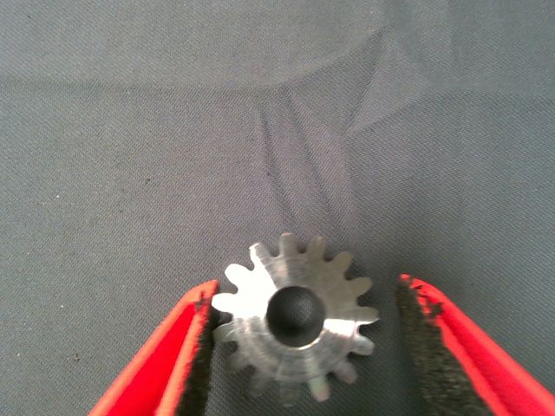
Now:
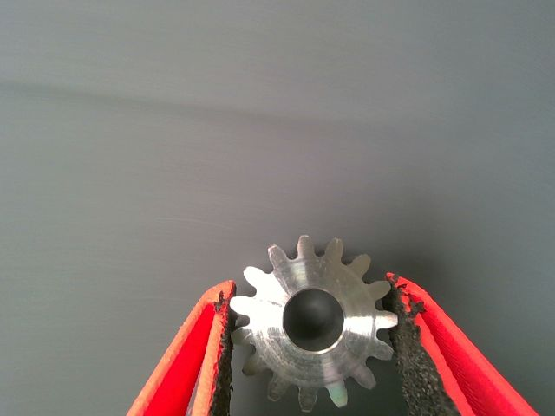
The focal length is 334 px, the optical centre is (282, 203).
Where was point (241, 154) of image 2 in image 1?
[115, 121]
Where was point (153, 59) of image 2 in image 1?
[21, 31]
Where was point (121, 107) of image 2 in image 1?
out of view
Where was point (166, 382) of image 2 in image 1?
on the gripper
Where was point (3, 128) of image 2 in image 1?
out of view
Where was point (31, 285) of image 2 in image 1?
out of view
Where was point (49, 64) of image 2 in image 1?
out of view
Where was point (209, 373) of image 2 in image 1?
on the gripper
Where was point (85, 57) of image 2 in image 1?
out of view
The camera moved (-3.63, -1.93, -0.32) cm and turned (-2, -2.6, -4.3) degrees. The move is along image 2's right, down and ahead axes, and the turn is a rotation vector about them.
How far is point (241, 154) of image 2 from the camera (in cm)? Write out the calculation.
Same point in image 1: (115, 121)
Lens distortion: small
With the camera's turn undone = (115, 121) rotated by (2, 2.6, 4.3) degrees = (139, 99)
Shift in x = 139 - 241 = -102 px
Pixels from centre = 139 - 282 = -143 px
Depth = (focal length · move right - pixels from centre · move ahead) / shift = (334 · (-3.63) - (-143) · (-0.32)) / (-102) = (-1212.42 - 45.76) / (-102) = -1258.18 / (-102) = 12.3 cm
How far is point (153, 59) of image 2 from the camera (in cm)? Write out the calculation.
Same point in image 1: (21, 31)
Lens distortion: small
With the camera's turn undone = (21, 31) rotated by (2, 2.6, 4.3) degrees = (54, 4)
Shift in x = 54 - 153 = -99 px
Pixels from centre = 54 - 282 = -228 px
Depth = (focal length · move right - pixels from centre · move ahead) / shift = (334 · (-3.63) - (-228) · (-0.32)) / (-99) = (-1212.42 - 72.96) / (-99) = -1285.38 / (-99) = 13.0 cm
